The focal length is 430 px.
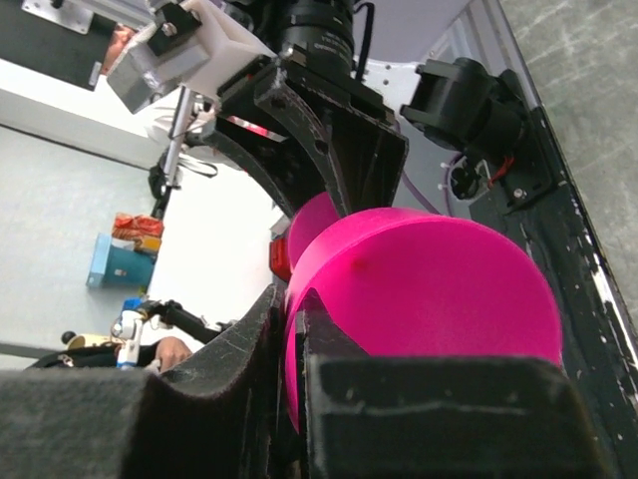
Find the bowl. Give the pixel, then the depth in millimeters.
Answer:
[430, 289], 165 millimeters

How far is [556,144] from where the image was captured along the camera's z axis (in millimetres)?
480

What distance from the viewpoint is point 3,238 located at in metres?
2.681

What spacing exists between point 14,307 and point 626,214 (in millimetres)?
3055

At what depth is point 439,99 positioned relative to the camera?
455mm

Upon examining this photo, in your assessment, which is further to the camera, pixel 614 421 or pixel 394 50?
pixel 394 50

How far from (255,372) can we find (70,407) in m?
0.042

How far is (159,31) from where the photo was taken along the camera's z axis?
0.657 ft

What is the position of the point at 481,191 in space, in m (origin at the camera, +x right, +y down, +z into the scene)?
(0.207, -0.062, 0.552)

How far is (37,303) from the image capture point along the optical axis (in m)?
2.604

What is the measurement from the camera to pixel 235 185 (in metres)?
3.188

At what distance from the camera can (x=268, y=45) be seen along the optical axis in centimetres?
27.4

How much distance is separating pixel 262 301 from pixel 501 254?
77 mm

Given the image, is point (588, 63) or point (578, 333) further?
point (588, 63)

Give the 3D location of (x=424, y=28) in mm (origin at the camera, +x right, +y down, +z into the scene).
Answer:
(178, -357, 730)

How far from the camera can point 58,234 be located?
9.265 ft

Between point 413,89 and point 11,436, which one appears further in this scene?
point 413,89

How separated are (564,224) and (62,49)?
935 mm
